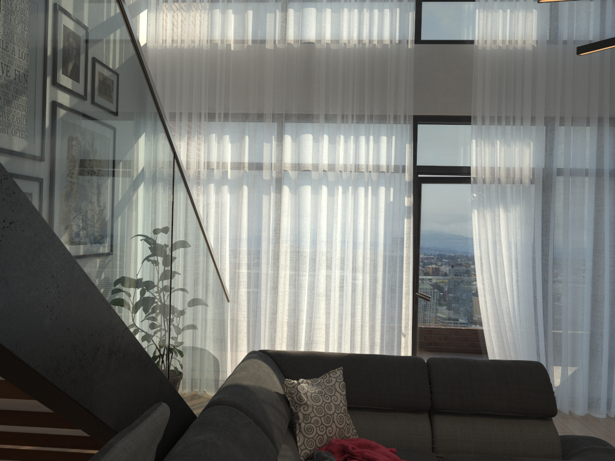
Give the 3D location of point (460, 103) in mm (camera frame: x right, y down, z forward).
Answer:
(1322, -1094, 4588)

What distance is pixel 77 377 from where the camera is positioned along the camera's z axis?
126 centimetres

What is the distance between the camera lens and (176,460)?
161cm

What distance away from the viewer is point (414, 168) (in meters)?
4.68

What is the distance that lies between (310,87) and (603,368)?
337 centimetres

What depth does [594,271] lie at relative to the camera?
4406 millimetres

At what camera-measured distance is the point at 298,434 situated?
2540 millimetres

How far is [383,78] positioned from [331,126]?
2.09 ft

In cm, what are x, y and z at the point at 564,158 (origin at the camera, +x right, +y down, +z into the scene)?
(211, -59, 436)

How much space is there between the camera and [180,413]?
6.83 ft

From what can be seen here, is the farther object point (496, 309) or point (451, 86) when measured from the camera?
point (451, 86)

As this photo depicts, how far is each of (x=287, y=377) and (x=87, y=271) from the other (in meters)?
1.74

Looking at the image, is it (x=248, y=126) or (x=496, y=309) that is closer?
(x=496, y=309)

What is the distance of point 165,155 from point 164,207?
0.19m

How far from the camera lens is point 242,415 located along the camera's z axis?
2092mm

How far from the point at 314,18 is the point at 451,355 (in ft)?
10.7

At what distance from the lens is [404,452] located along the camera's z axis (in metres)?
2.58

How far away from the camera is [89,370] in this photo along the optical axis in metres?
1.32

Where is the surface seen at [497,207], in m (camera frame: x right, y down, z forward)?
(1.55, -0.18, 4.33)

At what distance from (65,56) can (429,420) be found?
2.43 metres
